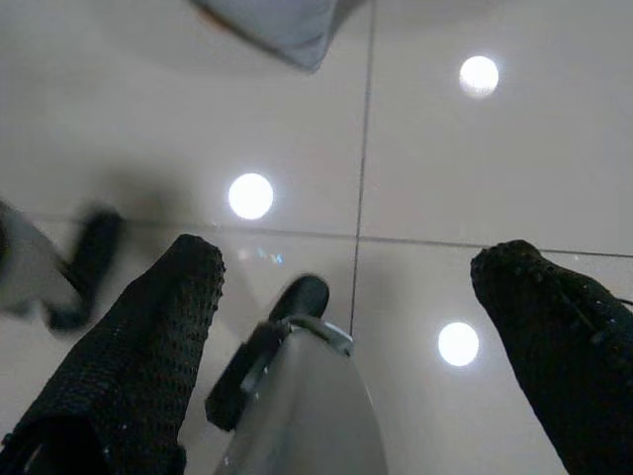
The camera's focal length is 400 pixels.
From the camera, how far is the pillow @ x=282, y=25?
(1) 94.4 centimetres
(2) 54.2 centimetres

2

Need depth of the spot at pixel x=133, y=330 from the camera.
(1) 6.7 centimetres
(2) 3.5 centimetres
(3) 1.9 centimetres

1

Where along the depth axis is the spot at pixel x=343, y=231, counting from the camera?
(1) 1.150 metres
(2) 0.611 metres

2

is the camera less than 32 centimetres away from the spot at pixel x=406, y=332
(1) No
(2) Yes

1

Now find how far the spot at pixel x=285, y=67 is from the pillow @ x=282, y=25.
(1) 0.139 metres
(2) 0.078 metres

2

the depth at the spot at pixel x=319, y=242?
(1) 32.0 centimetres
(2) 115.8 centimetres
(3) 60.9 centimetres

3

